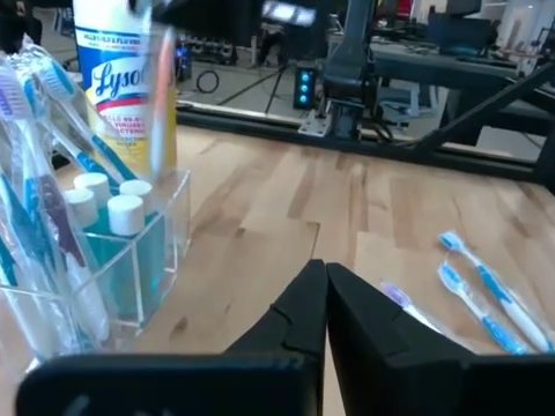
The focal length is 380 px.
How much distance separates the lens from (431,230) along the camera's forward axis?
1.487ft

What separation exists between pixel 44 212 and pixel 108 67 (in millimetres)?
257

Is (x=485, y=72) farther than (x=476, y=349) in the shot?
Yes

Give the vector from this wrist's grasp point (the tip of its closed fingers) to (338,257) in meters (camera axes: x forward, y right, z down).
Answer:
(0.280, 0.049, 0.031)

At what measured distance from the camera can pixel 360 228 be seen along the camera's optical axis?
0.444 m

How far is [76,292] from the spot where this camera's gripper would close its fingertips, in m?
0.175

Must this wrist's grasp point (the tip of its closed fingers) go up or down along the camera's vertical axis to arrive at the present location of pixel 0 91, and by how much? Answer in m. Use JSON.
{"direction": "up", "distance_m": 0.084}

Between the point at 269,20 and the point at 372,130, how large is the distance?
1.418 feet

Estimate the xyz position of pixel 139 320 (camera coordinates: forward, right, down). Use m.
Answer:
(0.280, -0.102, 0.084)

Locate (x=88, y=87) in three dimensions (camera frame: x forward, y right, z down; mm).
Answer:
(439, -218, -139)

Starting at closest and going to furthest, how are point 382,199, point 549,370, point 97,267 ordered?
1. point 549,370
2. point 97,267
3. point 382,199

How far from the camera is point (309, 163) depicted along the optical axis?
61.4 cm

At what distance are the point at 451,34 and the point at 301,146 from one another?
778mm

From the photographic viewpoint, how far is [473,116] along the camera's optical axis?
61.8cm

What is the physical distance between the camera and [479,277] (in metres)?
0.375

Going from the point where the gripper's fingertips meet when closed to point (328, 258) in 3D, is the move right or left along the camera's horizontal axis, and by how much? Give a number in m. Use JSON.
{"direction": "right", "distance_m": 0.039}

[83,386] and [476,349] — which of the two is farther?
[476,349]

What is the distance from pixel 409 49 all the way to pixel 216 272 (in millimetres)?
993

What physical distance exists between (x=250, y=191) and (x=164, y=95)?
0.522ft

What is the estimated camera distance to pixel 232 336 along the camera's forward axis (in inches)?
11.17

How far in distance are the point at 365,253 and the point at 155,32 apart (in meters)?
0.339

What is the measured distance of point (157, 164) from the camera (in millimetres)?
489

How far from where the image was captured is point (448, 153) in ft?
2.240

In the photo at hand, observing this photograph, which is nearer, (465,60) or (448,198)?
(448,198)

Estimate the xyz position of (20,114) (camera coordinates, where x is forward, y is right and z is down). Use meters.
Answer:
(0.220, -0.148, -0.054)

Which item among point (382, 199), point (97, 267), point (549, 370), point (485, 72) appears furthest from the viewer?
point (485, 72)

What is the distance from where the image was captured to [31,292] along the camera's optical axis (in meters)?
0.210
